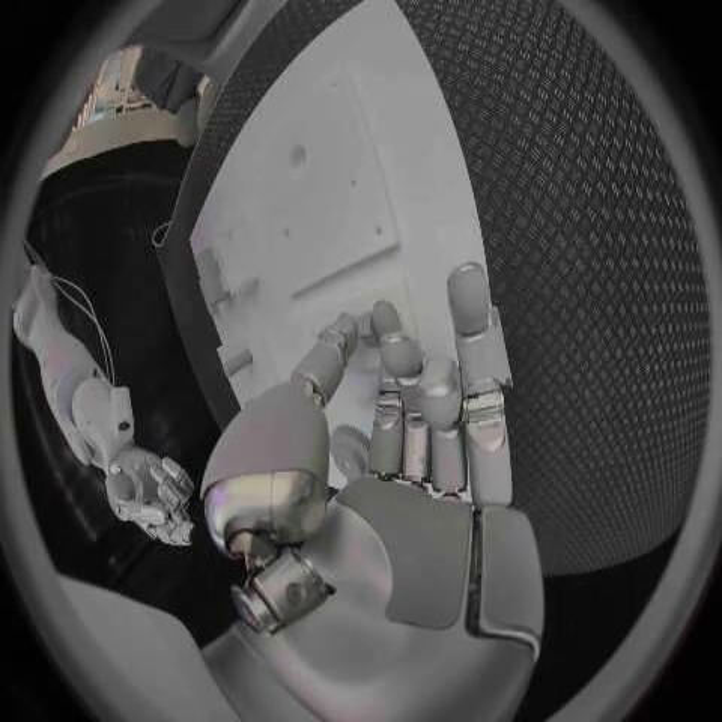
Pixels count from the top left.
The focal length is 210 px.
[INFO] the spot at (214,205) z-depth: 19.4 centimeters
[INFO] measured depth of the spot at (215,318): 28.4 centimeters
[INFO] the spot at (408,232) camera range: 11.8 centimeters
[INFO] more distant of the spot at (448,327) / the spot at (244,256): The spot at (244,256)
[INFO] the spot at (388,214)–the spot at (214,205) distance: 24.0 centimeters
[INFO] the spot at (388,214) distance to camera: 11.2 centimeters
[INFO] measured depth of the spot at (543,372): 11.0 centimeters
